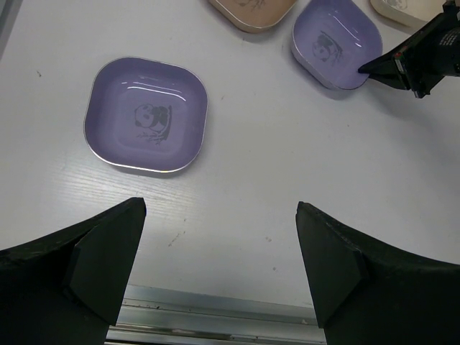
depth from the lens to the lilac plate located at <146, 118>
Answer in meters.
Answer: It's 0.377 meters away.
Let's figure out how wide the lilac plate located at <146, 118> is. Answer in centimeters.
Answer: Roughly 14.3 centimeters.
